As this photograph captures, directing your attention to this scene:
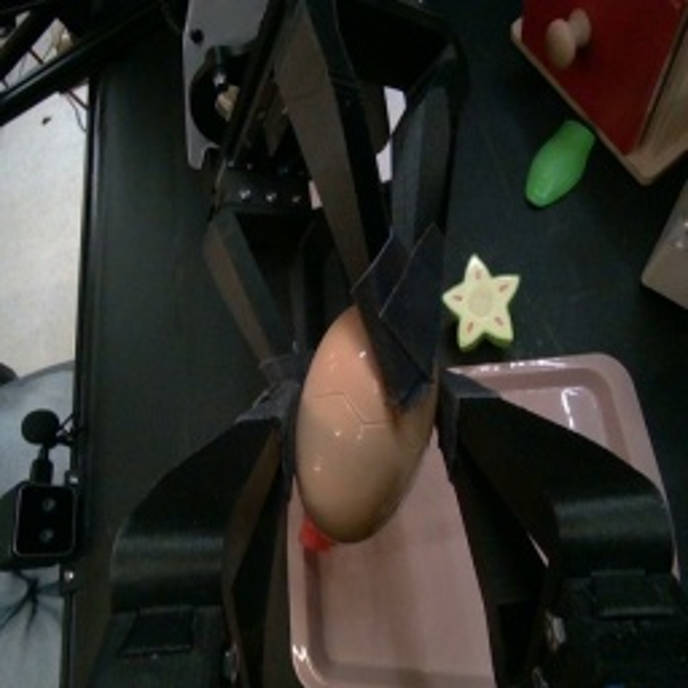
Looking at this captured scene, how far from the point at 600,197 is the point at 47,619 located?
0.694 m

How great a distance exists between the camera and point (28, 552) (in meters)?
0.309

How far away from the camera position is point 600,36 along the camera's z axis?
26.0 centimetres

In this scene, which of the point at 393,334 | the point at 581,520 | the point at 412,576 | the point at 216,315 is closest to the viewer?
the point at 581,520

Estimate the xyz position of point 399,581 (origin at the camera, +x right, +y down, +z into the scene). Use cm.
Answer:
(3.5, 11.0, 26.2)

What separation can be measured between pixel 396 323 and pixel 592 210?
254 millimetres

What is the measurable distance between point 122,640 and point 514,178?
0.325 m

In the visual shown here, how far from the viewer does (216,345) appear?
358mm

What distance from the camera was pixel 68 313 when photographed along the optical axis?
147.2cm

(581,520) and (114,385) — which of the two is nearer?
(581,520)

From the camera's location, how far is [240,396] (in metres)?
0.335

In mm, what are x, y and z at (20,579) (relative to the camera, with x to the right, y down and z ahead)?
(-431, 234, 557)

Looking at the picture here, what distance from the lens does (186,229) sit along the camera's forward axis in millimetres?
409

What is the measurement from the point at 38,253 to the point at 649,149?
195.1 centimetres

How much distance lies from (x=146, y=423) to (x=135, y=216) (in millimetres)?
179

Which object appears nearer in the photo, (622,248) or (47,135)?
(622,248)

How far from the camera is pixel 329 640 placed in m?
0.264

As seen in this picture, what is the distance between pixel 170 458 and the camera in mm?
340

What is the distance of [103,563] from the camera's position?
1.090 feet

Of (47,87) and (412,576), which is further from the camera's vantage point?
(47,87)

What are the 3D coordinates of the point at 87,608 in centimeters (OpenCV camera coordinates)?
(-19.9, 15.4, 32.5)

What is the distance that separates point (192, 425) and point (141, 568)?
0.937ft

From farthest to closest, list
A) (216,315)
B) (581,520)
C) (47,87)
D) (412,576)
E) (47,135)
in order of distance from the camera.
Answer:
1. (47,135)
2. (47,87)
3. (216,315)
4. (412,576)
5. (581,520)
